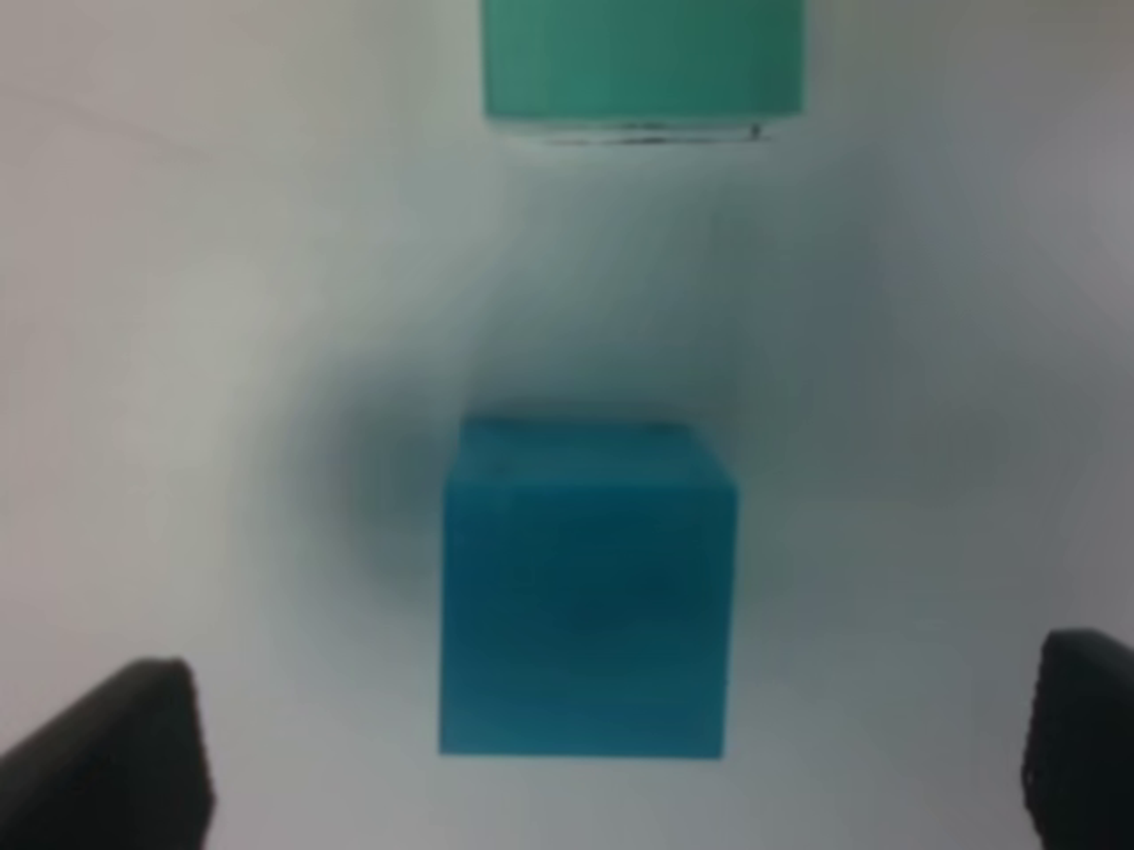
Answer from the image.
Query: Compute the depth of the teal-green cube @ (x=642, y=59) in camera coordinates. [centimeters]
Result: 13.1 cm.
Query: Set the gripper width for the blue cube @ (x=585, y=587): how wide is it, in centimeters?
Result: 3.9 cm.
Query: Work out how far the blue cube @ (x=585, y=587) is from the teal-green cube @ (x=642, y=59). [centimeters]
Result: 6.7 cm.
